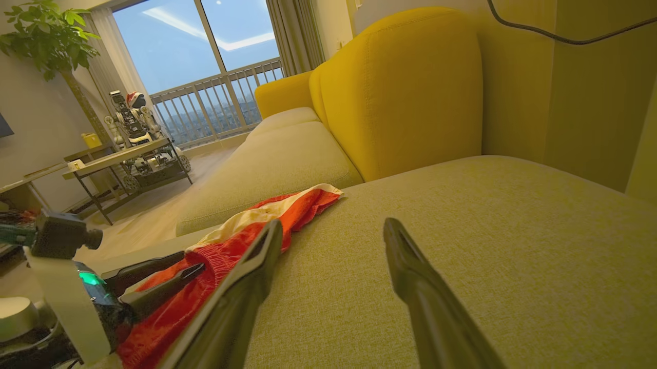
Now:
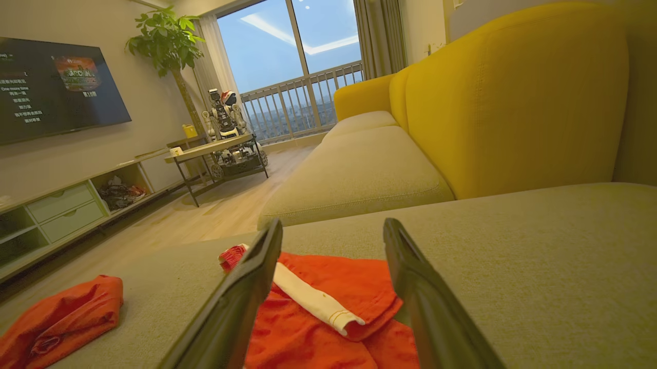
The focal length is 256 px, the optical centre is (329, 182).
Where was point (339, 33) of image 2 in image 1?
[253, 29]
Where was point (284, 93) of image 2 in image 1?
[201, 92]
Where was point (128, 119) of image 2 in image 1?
[9, 132]
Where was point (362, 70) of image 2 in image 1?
[282, 67]
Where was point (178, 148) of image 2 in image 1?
[78, 161]
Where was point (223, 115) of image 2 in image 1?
[130, 119]
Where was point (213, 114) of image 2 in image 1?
[119, 118]
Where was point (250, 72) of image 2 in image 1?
[159, 70]
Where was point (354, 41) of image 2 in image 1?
[270, 37]
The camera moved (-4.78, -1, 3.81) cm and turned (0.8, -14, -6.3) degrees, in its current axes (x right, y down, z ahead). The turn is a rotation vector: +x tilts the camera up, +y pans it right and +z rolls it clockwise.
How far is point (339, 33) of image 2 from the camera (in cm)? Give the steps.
Match in image 1: (253, 29)
Lens distortion: small
Without the rotation = (253, 29) rotated by (-0.8, 14, 6.3) degrees = (334, 35)
Parallax in x = 334 - 339 = -5 px, too small to triangulate
Depth ≈ 294.0 cm
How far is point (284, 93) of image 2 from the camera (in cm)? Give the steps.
Match in image 1: (201, 92)
Lens distortion: small
Without the rotation = (201, 92) rotated by (-0.8, 14, 6.3) degrees = (281, 94)
Parallax in x = 281 - 284 = -3 px, too small to triangulate
Depth ≈ 330.1 cm
